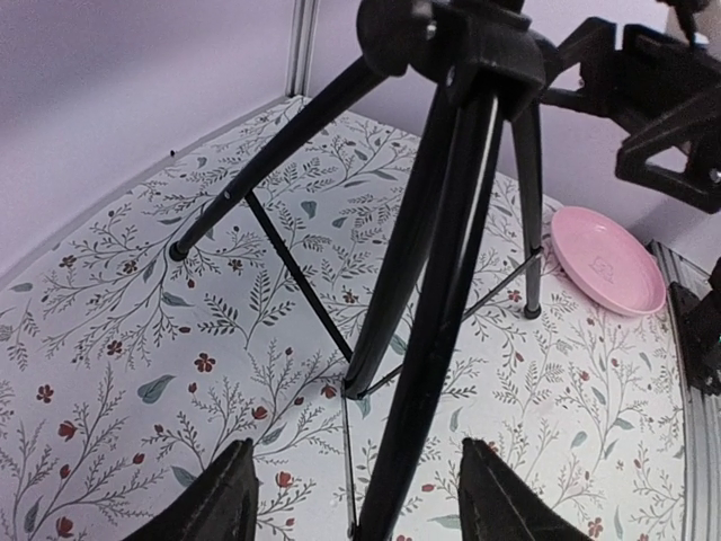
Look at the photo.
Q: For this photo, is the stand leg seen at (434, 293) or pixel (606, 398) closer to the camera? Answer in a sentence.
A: Looking at the stand leg seen at (434, 293) and pixel (606, 398), the camera sits closer to the stand leg seen at (434, 293).
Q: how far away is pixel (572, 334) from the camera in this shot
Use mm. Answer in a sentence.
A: The depth of pixel (572, 334) is 368 millimetres.
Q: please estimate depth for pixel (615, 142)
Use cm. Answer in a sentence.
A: The z-distance from the camera to pixel (615, 142) is 50.3 centimetres.
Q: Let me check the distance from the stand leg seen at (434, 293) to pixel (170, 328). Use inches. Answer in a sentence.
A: Measured point to point, the stand leg seen at (434, 293) and pixel (170, 328) are 10.6 inches apart.
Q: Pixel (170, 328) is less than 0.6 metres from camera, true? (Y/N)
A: Y.
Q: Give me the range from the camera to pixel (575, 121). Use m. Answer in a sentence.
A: The camera is separated from pixel (575, 121) by 0.514 metres.
